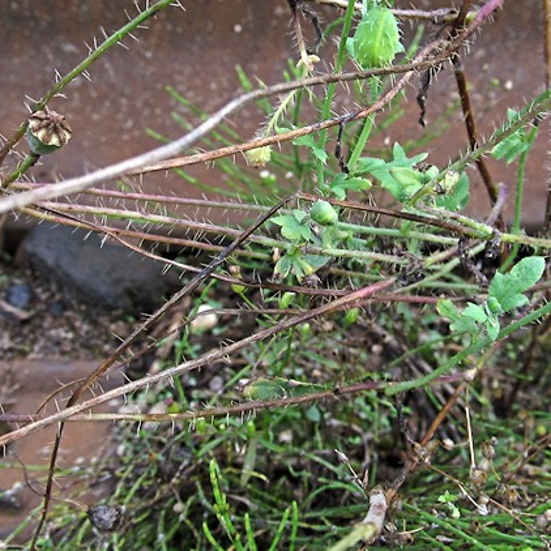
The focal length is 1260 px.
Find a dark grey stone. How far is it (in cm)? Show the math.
Position in the image: (97, 268)
Opposite edges: (22, 242), (167, 293)
Size in pixels = sqrt((167 - 22)^2 + (293 - 242)^2) = 154 px
Physical size: about 4.8 cm
Depth = focal length * physical size / size in pixels = 1260 * 4.8 / 154 = 39.3 cm
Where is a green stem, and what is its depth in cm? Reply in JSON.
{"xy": [146, 16], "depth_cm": 23.7}
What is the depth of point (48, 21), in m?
0.444
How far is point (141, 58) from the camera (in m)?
0.450
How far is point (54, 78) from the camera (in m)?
0.448
